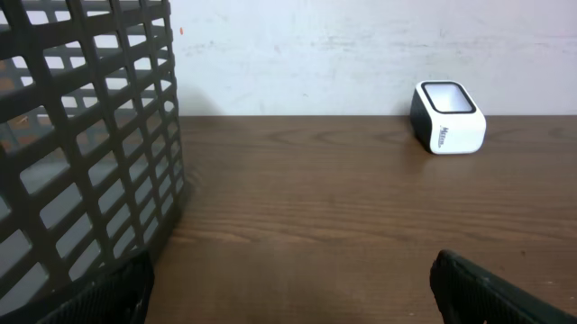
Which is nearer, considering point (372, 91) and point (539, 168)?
point (539, 168)

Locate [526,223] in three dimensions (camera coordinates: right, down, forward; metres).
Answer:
(0.281, 0.072, 0.344)

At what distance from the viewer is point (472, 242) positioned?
319 mm

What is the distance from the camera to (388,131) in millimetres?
548

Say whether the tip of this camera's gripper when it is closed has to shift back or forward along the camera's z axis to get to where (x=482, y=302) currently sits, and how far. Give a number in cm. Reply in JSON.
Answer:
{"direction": "back", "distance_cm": 2.3}

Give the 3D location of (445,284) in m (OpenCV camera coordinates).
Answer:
(0.047, 0.037, 0.088)

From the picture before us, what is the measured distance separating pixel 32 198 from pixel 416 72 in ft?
1.91

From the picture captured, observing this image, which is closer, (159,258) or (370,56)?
(159,258)

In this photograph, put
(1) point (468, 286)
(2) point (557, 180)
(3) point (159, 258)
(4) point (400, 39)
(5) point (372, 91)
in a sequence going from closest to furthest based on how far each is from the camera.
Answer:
(1) point (468, 286) → (3) point (159, 258) → (2) point (557, 180) → (4) point (400, 39) → (5) point (372, 91)

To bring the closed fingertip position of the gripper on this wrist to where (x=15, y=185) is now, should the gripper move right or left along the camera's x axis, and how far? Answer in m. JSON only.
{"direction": "left", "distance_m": 0.120}

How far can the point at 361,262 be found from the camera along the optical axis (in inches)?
11.75

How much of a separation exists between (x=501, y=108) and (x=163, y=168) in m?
0.65

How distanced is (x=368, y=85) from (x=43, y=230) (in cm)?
53.8

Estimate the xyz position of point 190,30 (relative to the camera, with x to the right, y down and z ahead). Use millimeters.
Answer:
(-177, -236, 517)

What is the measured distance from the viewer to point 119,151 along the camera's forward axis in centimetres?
20.0

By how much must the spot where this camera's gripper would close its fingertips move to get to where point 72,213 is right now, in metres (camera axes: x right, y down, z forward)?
(-0.123, -0.005, 0.069)

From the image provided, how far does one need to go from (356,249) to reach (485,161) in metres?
0.30

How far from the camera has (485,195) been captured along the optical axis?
388 millimetres

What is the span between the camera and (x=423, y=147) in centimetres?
50.0

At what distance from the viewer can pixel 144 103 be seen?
24.6 centimetres

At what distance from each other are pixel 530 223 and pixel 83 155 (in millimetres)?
448

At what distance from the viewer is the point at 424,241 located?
32.2cm

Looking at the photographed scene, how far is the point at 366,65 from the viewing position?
0.55 m

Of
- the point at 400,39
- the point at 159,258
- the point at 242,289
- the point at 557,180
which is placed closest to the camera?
the point at 242,289

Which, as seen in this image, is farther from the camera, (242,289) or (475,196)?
(475,196)

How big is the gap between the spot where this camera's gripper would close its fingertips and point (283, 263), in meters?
0.21

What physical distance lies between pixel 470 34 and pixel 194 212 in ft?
1.80
